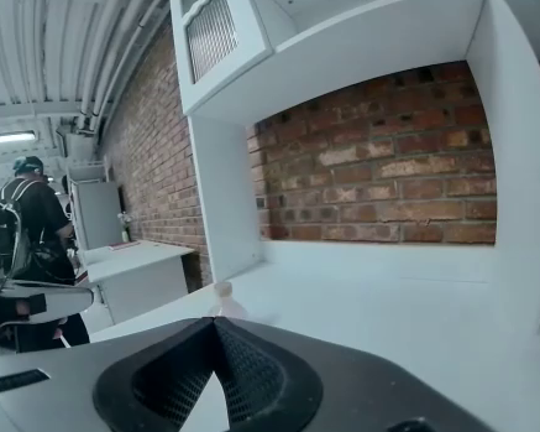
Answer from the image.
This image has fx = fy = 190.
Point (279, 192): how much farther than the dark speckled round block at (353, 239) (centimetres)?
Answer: This image doesn't seem to have a dark speckled round block in it.
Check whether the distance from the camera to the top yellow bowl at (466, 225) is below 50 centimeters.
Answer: I don't see any top yellow bowl in this image.
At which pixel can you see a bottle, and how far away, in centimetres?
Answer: (226, 300), 27.8 centimeters
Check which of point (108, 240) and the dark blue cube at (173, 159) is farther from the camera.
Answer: I can't see the dark blue cube here.
